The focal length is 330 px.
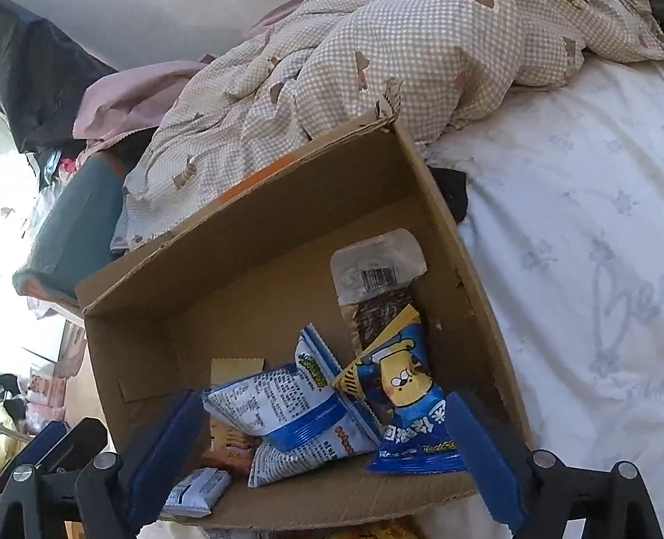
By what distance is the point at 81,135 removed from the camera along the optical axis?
68.5cm

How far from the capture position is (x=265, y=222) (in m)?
0.21

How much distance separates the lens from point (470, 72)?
270mm

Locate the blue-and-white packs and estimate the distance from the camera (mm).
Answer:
(283,401), 201 mm

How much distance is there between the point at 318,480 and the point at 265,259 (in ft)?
0.58

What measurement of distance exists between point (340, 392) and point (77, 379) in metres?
2.23

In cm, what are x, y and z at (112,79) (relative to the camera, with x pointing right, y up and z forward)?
(-64.0, 58.9, 70.4)

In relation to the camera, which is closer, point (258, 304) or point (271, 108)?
point (258, 304)

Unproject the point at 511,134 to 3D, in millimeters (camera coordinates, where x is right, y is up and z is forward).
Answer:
(193, 150, 300)

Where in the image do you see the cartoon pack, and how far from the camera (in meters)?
[406, 380], 0.164 meters

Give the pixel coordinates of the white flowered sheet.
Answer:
(632, 266)

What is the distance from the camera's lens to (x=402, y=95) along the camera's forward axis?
302mm

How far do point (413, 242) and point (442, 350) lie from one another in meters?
0.08

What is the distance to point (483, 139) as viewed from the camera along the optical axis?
318 millimetres

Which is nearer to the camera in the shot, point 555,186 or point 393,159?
point 393,159

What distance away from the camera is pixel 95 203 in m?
0.62

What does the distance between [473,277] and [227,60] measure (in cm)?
63.8

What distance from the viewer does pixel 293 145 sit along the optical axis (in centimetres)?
43.2

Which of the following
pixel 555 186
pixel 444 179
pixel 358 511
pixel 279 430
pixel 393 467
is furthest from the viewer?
pixel 444 179

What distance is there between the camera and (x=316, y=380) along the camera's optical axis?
8.31 inches
